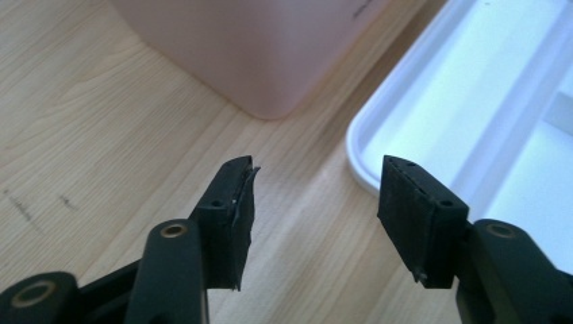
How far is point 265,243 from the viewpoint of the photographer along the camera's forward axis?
167mm

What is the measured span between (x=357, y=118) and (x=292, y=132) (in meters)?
0.05

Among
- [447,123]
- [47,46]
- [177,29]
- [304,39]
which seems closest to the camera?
[304,39]

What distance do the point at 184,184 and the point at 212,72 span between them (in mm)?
71

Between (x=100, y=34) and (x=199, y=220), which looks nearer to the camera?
(x=199, y=220)

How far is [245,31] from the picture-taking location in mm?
128

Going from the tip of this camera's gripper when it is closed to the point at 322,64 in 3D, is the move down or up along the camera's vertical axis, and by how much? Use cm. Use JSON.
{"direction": "up", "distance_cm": 6.6}

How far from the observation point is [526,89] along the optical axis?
19.1 centimetres

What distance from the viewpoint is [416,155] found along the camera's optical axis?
180 millimetres

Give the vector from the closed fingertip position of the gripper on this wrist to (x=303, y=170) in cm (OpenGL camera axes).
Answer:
(0.1, 0.2, -6.7)

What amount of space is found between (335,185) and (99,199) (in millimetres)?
146

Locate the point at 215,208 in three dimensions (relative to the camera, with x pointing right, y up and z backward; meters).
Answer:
(-0.018, -0.012, -0.073)

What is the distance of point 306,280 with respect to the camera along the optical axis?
0.16 meters

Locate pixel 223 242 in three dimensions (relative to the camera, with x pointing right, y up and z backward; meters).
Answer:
(-0.016, -0.020, -0.074)

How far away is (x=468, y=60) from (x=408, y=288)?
15.7cm

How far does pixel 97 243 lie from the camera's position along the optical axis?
0.562 feet

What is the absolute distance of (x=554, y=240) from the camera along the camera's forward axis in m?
0.16

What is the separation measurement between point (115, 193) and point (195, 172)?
0.167 ft

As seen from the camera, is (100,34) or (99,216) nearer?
(99,216)

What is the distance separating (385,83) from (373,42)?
62 millimetres

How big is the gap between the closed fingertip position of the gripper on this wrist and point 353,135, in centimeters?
5.3

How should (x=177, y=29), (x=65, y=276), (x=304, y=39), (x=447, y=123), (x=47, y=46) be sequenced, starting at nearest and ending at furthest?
(x=65, y=276), (x=304, y=39), (x=177, y=29), (x=447, y=123), (x=47, y=46)

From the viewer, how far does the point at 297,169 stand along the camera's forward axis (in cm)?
18.1

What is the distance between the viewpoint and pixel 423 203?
7.5 centimetres

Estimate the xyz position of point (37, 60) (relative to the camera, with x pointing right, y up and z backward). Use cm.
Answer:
(-18.8, 7.7, -22.0)

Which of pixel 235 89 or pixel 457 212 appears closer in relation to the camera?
pixel 457 212

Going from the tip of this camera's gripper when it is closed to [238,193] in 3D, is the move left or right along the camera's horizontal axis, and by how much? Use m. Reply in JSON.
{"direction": "left", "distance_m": 0.023}
